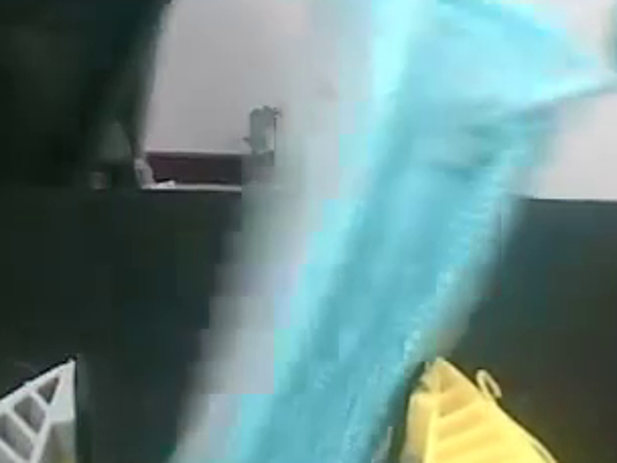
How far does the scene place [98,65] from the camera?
2.371 feet

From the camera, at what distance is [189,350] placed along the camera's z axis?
1.442ft

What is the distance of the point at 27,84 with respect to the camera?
0.70m

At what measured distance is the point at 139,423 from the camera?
15.23 inches

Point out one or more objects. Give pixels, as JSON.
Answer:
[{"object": "pouch", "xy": [372, 287]}]

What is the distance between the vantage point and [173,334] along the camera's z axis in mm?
448
